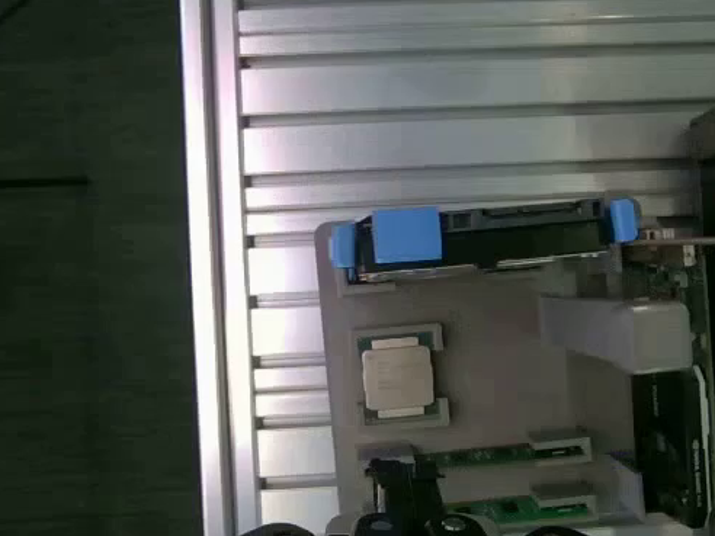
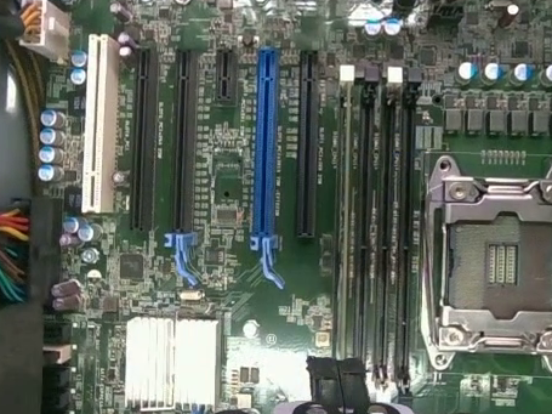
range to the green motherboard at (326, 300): 23 cm
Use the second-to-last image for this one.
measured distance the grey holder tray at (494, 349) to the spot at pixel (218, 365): 18 cm
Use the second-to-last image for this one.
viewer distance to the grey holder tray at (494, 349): 35 cm
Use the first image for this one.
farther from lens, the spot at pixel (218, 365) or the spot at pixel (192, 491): the spot at pixel (192, 491)
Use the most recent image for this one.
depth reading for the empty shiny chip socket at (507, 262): 22 cm
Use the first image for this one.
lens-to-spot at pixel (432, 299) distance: 35 cm
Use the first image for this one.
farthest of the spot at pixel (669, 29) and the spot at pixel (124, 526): the spot at pixel (124, 526)
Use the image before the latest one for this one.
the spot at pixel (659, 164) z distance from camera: 36 cm
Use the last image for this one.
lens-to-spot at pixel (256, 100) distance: 24 cm
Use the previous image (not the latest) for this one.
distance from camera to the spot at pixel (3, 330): 123 cm
